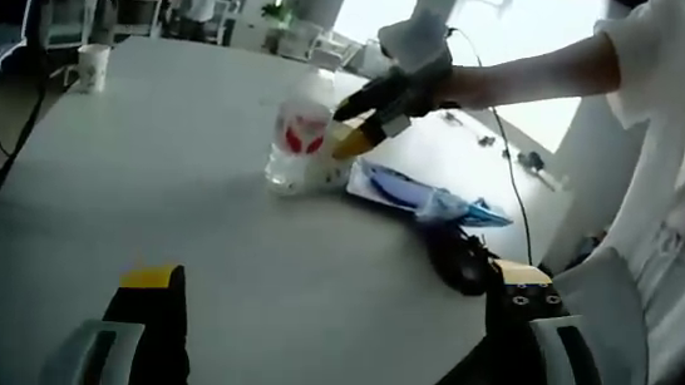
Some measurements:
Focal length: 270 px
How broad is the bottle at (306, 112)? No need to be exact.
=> Probably around 6 centimetres.
